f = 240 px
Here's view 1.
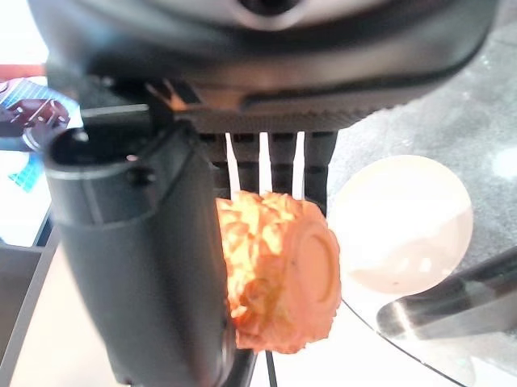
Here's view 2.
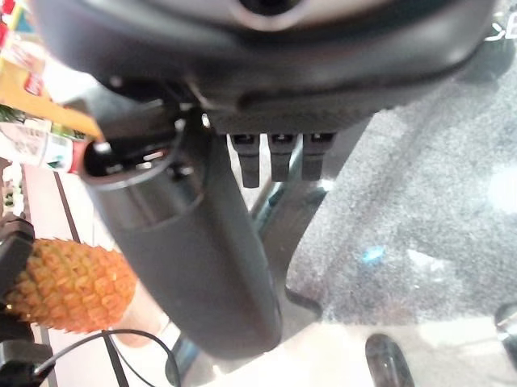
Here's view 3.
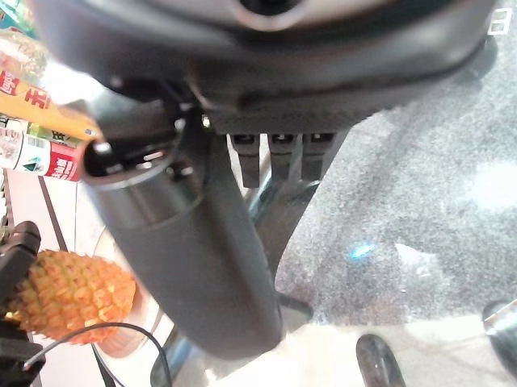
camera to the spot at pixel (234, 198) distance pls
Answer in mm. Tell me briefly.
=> About 74 millimeters.
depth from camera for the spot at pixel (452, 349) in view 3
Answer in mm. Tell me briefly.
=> Somewhere near 162 millimeters.
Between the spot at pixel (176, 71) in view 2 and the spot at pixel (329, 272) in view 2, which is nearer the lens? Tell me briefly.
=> Going with the spot at pixel (176, 71) in view 2.
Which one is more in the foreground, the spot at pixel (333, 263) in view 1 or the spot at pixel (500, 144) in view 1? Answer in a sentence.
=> The closer one is the spot at pixel (333, 263) in view 1.
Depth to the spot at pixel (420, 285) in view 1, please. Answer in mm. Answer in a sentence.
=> It's roughly 260 millimeters from the lens.
